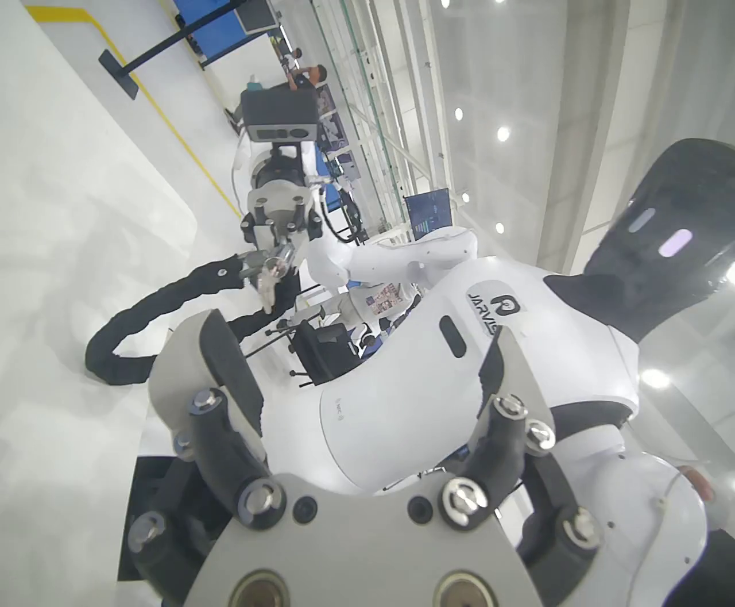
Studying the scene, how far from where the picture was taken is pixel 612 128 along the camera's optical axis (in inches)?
137.93

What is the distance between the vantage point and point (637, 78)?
9.990 ft

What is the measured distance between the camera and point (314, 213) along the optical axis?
0.303 meters

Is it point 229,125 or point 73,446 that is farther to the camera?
point 229,125

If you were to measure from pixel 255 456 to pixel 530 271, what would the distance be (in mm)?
442

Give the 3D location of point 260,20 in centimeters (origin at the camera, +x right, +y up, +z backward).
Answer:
(-65.8, 190.1, -162.6)

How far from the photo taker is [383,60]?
437.4 centimetres

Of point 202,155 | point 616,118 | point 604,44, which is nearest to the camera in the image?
point 202,155

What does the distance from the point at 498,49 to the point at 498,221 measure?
2.899m

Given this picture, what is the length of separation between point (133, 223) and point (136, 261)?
7.7cm

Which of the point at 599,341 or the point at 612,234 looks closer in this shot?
the point at 599,341

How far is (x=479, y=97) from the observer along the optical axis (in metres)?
4.187

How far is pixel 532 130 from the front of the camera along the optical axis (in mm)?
4037

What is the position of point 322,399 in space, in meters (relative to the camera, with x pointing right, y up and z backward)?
(-0.073, -0.151, -0.497)

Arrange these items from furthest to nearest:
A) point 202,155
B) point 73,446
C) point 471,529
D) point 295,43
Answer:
point 295,43 > point 202,155 > point 73,446 > point 471,529

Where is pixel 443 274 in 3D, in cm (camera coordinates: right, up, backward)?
(16.8, 8.6, -57.0)

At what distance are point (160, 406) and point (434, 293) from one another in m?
0.409

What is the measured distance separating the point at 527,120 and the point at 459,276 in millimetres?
5162

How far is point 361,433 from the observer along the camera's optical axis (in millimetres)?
431

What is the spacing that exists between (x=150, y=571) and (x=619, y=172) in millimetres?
6162

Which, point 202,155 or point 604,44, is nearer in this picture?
point 202,155

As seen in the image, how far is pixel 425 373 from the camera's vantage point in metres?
0.391

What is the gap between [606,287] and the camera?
0.380m
